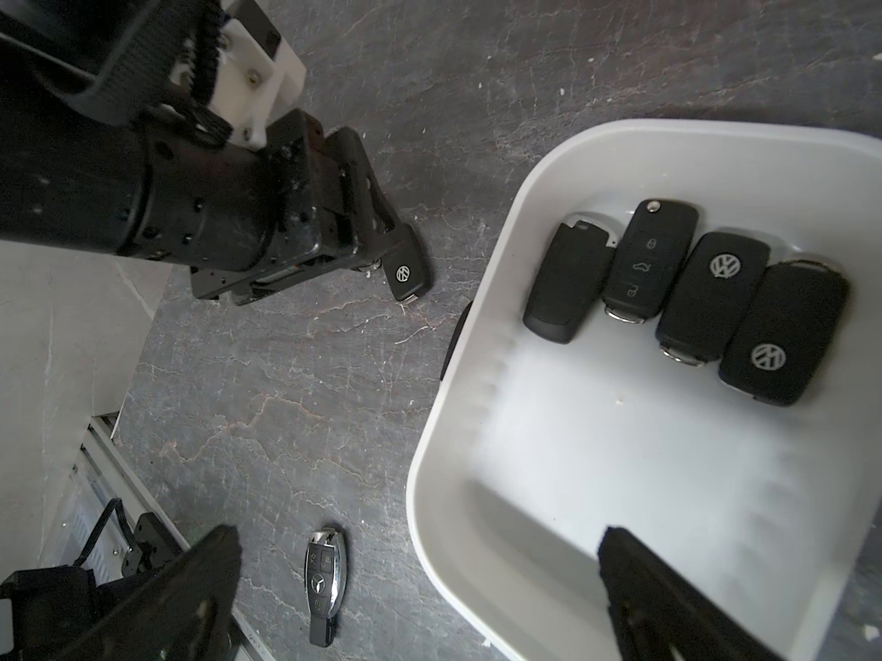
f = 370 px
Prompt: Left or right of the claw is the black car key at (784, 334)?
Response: Right, I think.

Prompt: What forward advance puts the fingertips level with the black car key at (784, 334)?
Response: 3.7in.

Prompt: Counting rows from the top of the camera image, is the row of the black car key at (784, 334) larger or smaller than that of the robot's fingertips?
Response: The row number is smaller for the black car key at (784, 334).

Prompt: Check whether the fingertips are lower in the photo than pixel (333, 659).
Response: No.

